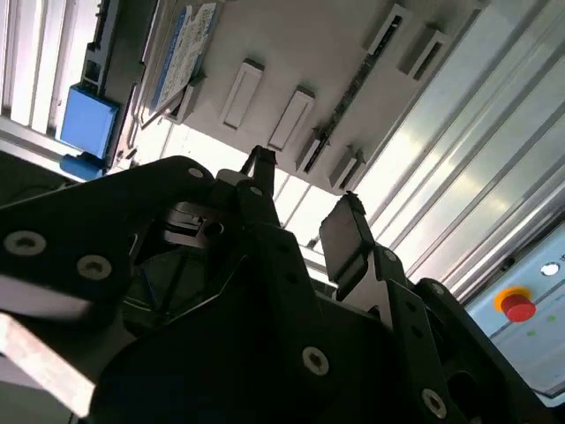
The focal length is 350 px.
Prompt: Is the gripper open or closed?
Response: It is open.

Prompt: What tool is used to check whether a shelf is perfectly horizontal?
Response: A spirit level

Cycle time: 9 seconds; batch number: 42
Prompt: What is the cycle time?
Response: The cycle time is 9 seconds.

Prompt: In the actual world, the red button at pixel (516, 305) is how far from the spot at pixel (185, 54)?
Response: Roughly 15.0 inches.

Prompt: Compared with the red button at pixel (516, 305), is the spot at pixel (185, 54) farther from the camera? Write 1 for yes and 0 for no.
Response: 0

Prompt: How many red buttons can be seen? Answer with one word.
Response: One

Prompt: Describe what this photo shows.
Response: A black robot gripper is held over a shiny, grooved metal work surface. Beyond its fingers is a grey plate with raised slots, with a blue block off to the left. A light blue panel with a red button on a yellow base is at the right.

